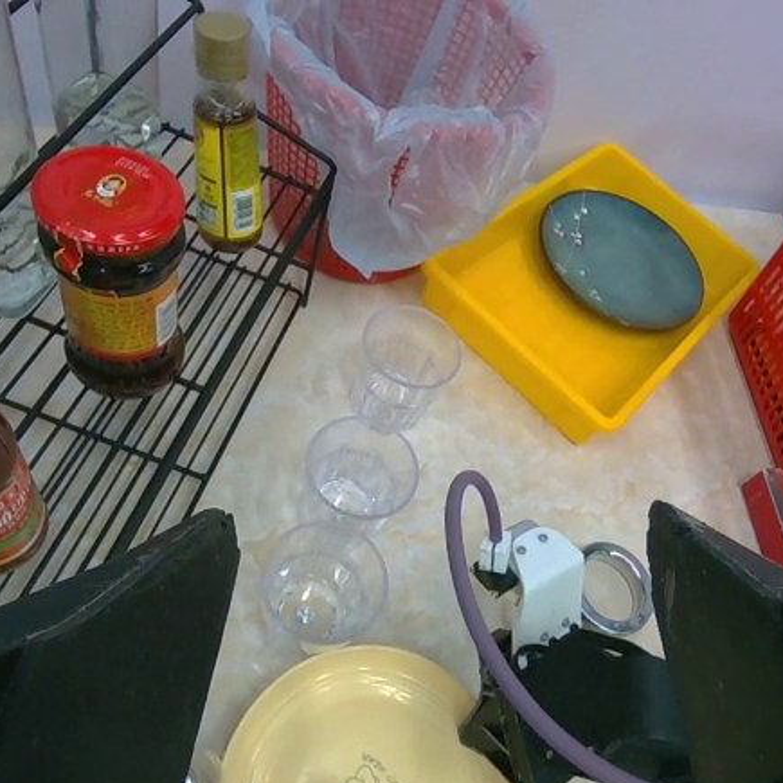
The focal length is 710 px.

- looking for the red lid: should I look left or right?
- left
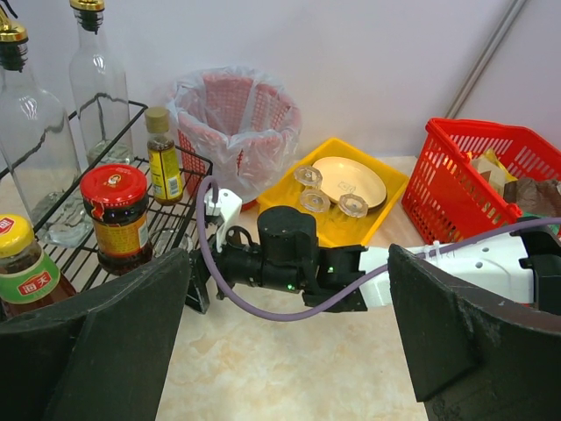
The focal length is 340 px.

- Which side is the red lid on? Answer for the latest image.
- left
